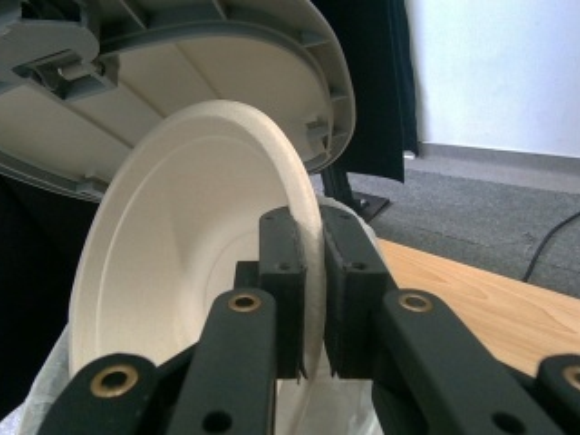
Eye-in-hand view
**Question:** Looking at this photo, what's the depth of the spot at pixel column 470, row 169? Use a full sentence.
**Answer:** The distance between the lens and the spot at pixel column 470, row 169 is 179 cm.

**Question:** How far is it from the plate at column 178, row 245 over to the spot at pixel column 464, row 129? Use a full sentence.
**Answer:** The 3D distance between the plate at column 178, row 245 and the spot at pixel column 464, row 129 comes to 182 cm.

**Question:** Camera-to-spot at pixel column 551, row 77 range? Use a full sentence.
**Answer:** The distance between the lens and the spot at pixel column 551, row 77 is 144 cm.

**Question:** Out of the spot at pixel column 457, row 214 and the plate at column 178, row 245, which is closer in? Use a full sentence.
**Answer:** Between the spot at pixel column 457, row 214 and the plate at column 178, row 245, the one closer to the camera is the plate at column 178, row 245.

